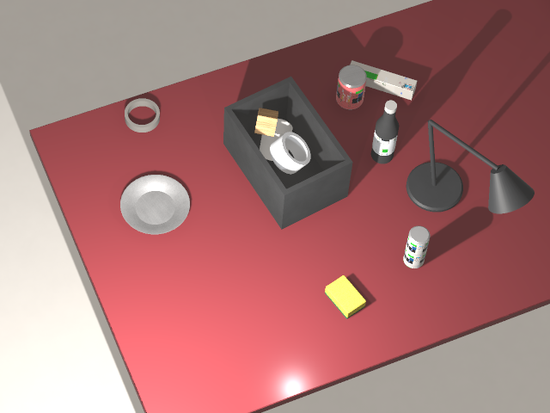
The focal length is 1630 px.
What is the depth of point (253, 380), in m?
3.954
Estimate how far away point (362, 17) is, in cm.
552.8
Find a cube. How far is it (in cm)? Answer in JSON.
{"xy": [266, 122], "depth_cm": 414.6}
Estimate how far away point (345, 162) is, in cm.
408.3
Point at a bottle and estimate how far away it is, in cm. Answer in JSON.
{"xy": [385, 134], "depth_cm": 416.6}
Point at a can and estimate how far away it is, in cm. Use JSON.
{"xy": [416, 247], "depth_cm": 403.2}
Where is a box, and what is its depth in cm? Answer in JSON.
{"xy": [388, 81], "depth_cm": 437.1}
